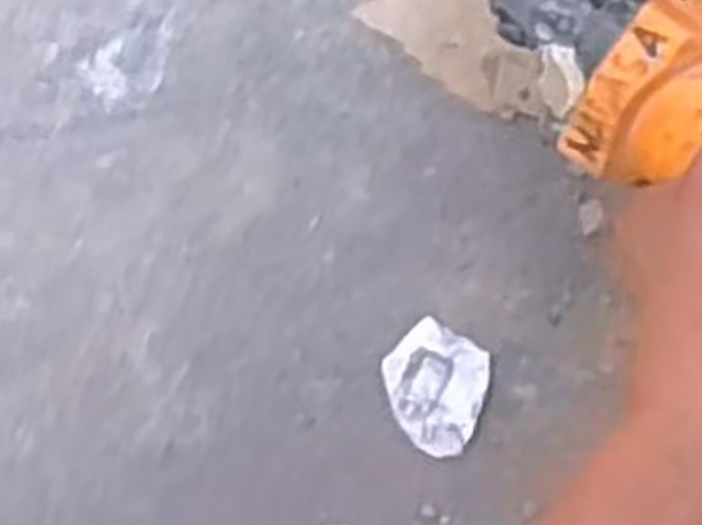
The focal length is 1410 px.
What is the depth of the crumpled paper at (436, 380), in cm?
71.8
